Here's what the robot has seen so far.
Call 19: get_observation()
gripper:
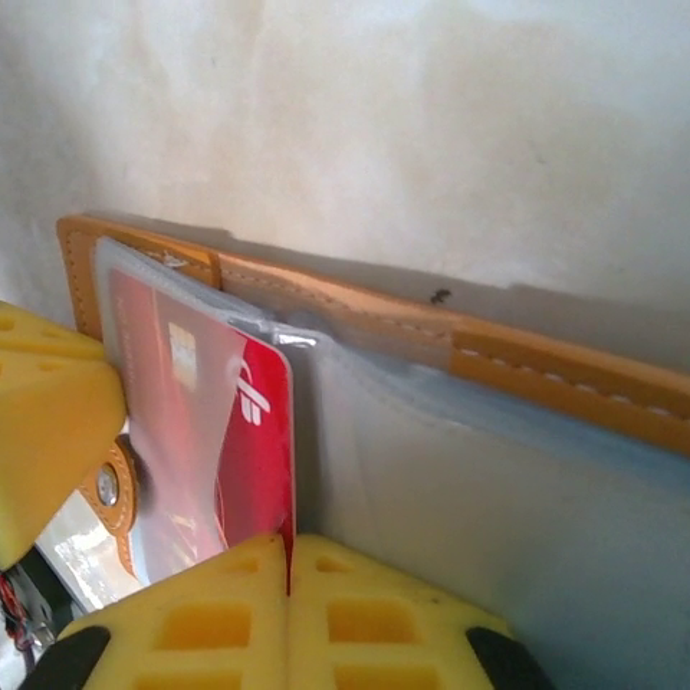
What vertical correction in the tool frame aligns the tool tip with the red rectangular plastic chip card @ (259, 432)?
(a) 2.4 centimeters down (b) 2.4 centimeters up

b

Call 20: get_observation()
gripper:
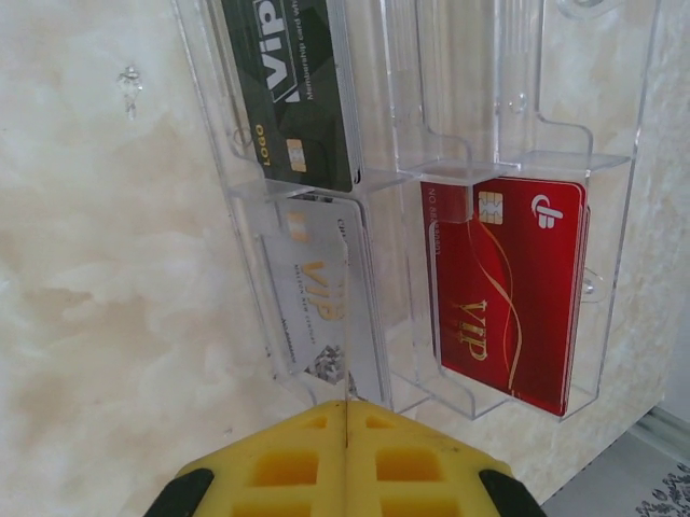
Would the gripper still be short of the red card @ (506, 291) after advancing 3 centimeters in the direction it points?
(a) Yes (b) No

a

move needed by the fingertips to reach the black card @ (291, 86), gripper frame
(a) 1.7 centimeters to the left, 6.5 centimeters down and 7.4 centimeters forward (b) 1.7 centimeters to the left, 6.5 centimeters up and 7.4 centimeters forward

b

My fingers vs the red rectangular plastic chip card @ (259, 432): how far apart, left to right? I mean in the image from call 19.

0.5 centimeters to the left.

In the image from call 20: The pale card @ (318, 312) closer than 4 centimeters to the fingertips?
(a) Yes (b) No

b

